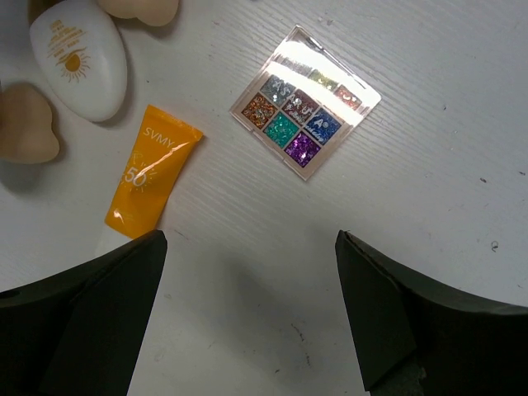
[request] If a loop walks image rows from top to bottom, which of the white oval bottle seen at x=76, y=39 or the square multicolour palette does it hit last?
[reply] The square multicolour palette
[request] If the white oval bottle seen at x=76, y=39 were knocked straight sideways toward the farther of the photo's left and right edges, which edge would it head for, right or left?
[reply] Right
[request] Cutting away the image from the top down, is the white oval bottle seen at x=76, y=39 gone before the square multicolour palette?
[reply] Yes
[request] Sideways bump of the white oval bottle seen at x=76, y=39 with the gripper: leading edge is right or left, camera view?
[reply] Left
